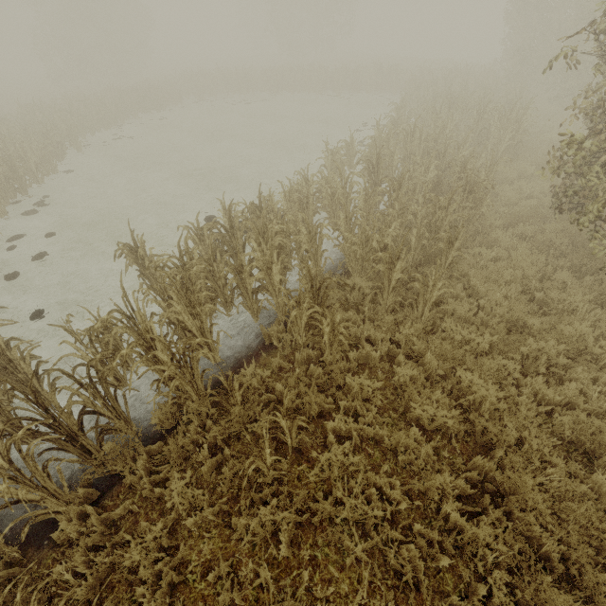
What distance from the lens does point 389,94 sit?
2452 cm

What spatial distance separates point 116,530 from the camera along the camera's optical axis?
381 cm

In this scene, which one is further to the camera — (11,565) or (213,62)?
(213,62)

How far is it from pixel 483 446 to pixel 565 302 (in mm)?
3282

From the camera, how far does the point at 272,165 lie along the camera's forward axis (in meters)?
14.9

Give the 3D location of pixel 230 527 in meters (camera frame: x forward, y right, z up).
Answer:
(3.80, -0.91, -2.82)

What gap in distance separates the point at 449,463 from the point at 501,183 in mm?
10068

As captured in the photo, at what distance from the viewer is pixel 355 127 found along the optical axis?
18656 mm

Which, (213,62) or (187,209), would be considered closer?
(187,209)

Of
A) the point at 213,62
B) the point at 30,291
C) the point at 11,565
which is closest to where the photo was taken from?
the point at 11,565

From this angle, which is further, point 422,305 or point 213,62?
point 213,62

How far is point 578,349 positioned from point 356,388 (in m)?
3.99

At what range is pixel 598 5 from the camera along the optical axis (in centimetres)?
543

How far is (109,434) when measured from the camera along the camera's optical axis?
4.42 m

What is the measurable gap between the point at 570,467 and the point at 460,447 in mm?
1324

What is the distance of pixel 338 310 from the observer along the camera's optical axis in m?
6.15

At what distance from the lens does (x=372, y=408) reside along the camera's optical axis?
15.3 ft

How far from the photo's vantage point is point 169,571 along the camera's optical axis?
3311 millimetres

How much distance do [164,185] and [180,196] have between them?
1.76m

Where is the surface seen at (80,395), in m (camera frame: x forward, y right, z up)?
(3.97, -2.92, -1.21)

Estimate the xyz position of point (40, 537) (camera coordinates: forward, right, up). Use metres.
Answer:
(3.85, -3.34, -2.98)

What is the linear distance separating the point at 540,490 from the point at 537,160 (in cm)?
1129

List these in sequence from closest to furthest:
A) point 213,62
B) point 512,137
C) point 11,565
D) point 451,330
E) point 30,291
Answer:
point 11,565, point 451,330, point 30,291, point 512,137, point 213,62
